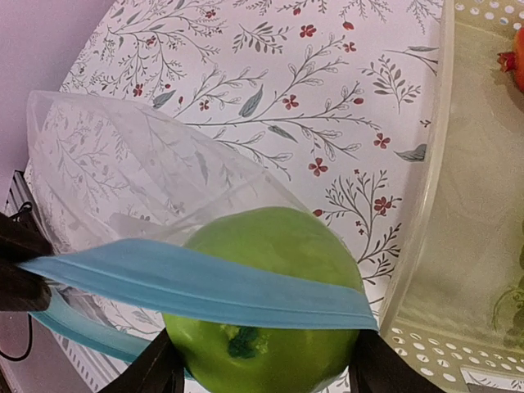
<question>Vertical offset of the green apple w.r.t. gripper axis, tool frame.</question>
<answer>0.042 meters up</answer>
